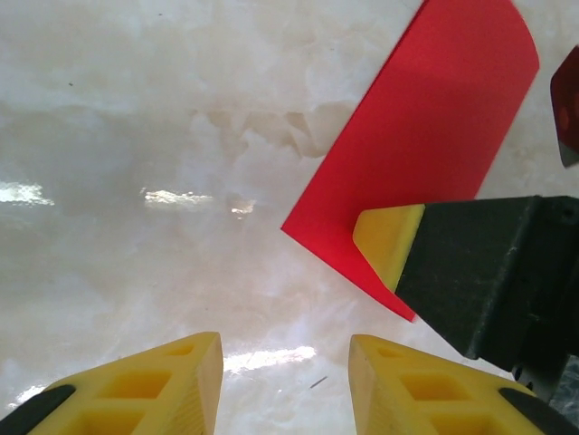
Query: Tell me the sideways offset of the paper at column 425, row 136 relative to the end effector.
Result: right 0.079 m
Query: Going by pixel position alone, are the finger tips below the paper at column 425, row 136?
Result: yes
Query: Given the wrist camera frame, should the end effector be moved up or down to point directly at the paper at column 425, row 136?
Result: up
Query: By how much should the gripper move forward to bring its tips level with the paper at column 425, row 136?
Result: ~0.133 m
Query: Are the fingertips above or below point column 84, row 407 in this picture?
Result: above
